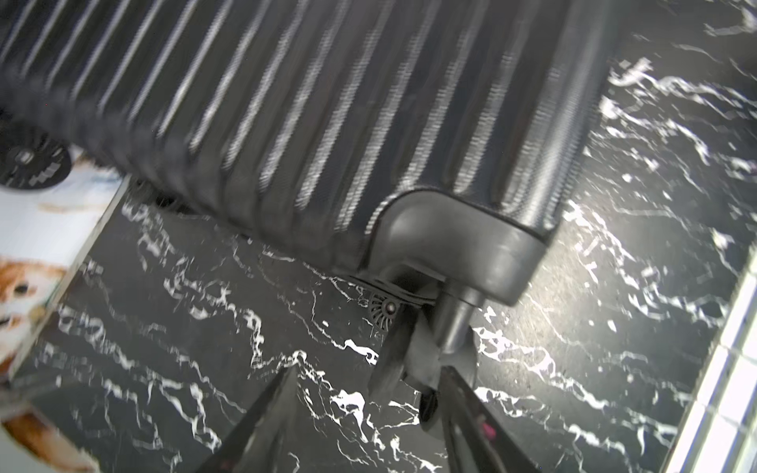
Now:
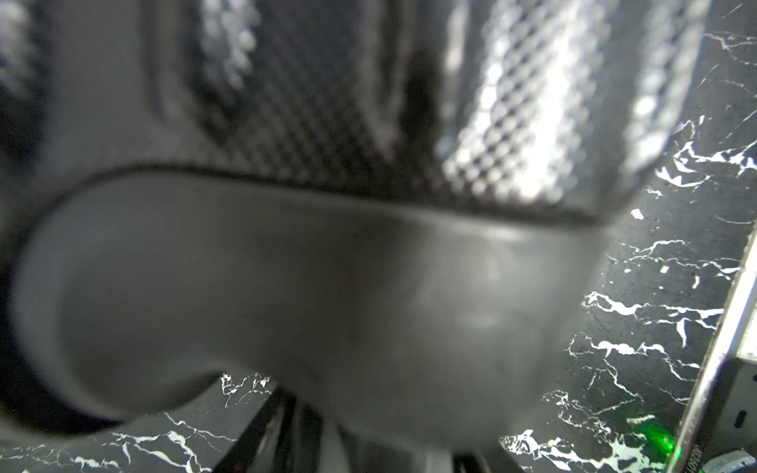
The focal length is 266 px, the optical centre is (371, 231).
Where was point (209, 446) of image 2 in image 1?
[220, 411]
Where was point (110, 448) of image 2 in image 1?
[137, 384]
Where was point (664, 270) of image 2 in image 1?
[630, 379]
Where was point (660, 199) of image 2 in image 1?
[630, 320]
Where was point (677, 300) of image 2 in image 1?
[639, 409]
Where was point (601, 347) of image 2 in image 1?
[572, 430]
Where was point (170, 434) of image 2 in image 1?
[192, 388]
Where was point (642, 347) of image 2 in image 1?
[607, 442]
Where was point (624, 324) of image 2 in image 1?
[593, 416]
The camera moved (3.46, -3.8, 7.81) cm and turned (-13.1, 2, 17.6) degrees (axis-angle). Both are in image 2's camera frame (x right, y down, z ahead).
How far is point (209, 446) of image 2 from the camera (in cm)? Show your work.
Match in image 1: (220, 411)
Lens distortion: small, but non-square pixels can throw off triangulation
Depth ≈ 27.7 cm
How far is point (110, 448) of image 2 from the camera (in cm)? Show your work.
Match in image 1: (137, 384)
Lens distortion: small, but non-square pixels can throw off triangulation
Depth ≈ 28.9 cm
